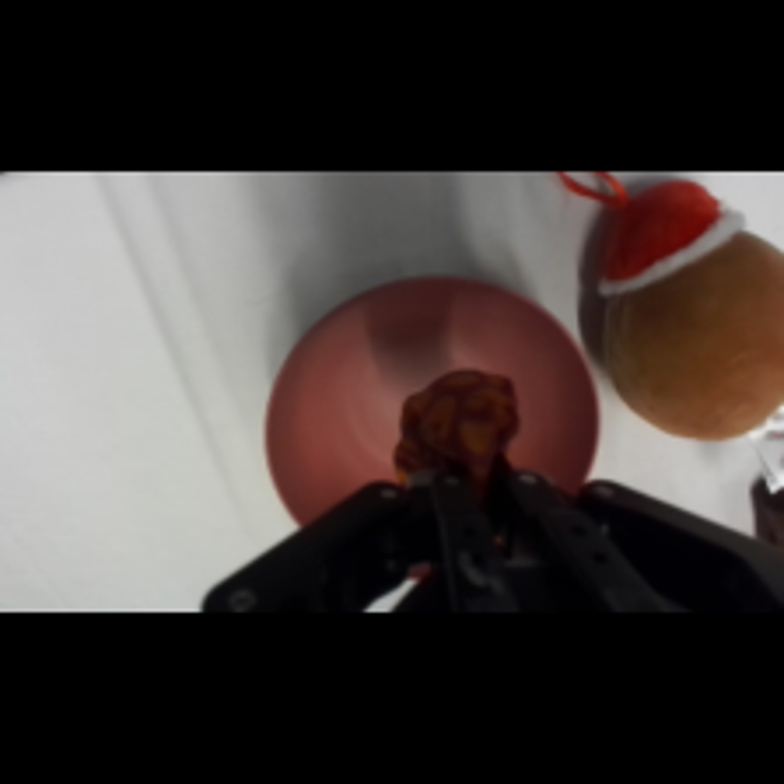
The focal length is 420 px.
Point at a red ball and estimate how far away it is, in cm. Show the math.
Pixel: (463, 421)
Opposite edges: (402, 420), (513, 436)
Span in pixels = √((513 − 402)² + (436 − 420)²) = 112 px
True span ≈ 4.0 cm
Distance = focal length × true span ÷ span in pixels = 420 × 4.0 ÷ 112 = 15.0 cm
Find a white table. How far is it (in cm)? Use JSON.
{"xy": [141, 351], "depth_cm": 26.4}
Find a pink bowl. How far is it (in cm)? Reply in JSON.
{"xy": [351, 393], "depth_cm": 27.2}
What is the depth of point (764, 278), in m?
0.188
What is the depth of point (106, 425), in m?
0.281
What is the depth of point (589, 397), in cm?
21.5
